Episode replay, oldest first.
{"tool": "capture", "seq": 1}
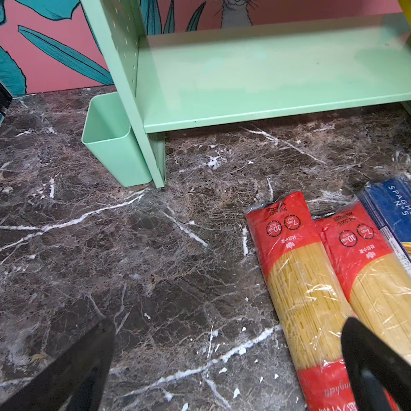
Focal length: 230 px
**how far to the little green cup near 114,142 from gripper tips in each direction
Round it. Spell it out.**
Five inches to the left, one inch up and nine inches forward

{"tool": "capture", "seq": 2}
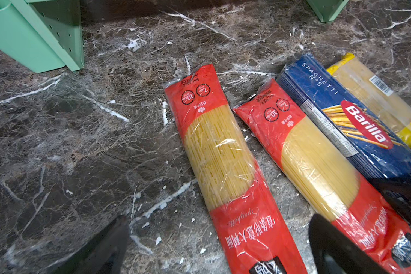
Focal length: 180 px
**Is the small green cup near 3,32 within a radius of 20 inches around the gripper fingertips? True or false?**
True

